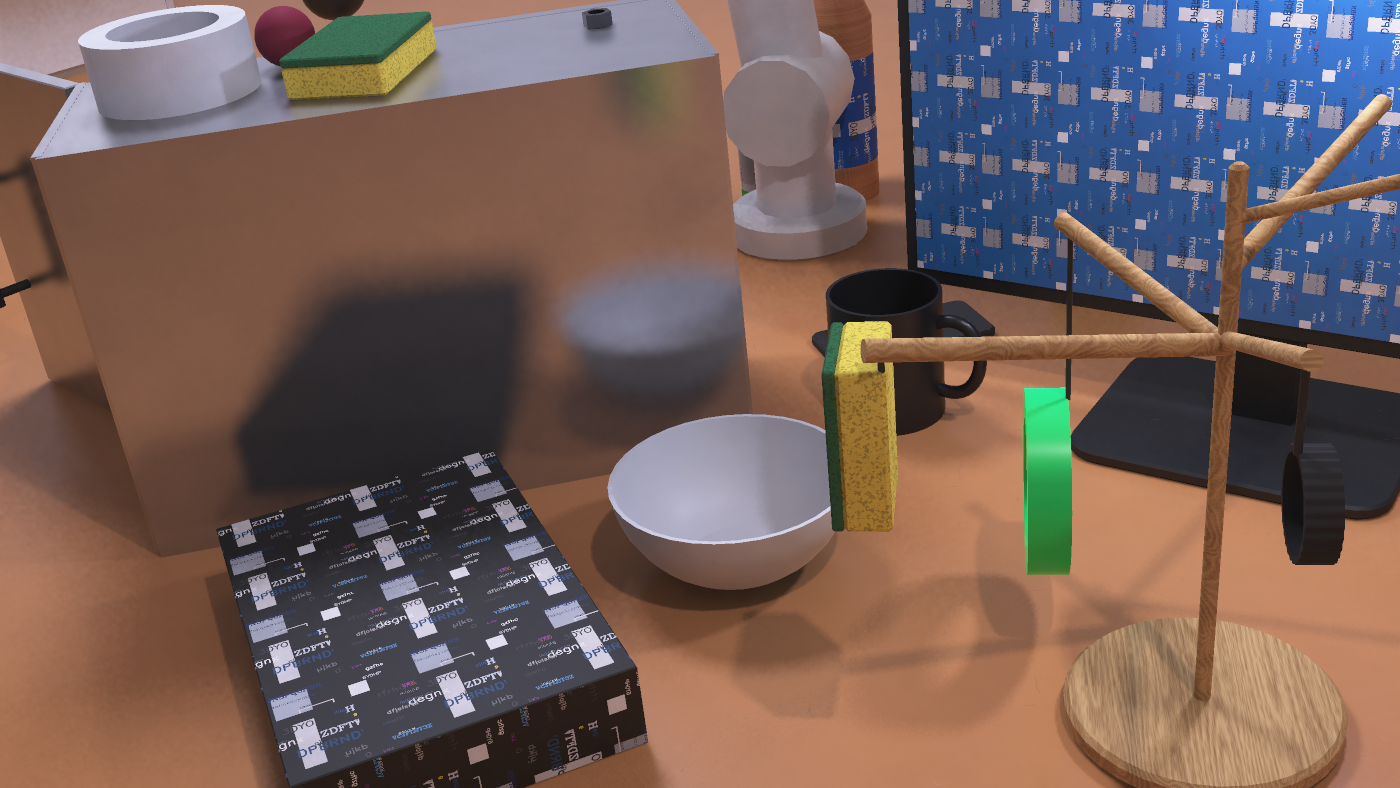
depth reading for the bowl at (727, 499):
1068mm
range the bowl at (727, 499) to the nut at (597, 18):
361mm
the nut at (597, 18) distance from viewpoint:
1105mm
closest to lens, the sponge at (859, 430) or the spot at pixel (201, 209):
the sponge at (859, 430)
